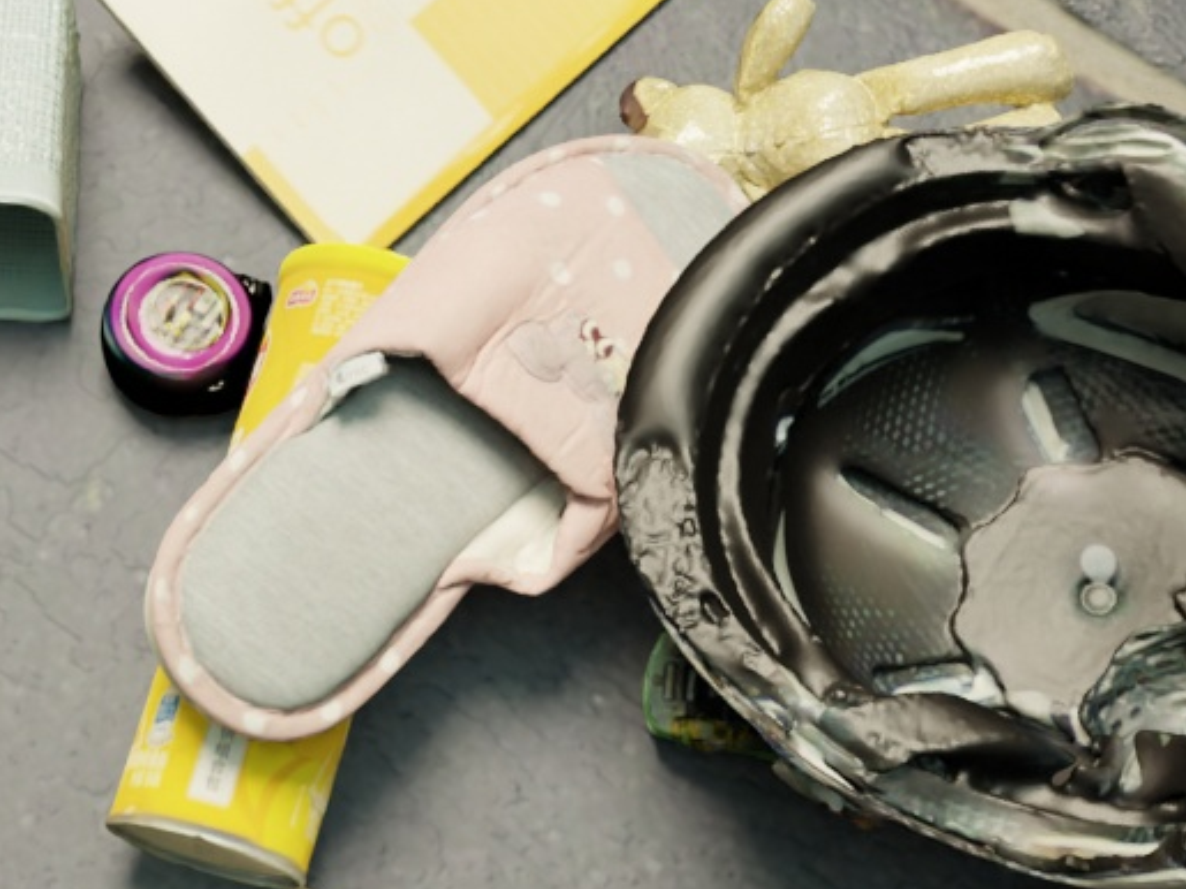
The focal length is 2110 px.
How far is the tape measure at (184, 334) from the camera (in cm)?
76.0
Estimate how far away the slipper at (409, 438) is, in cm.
68.4
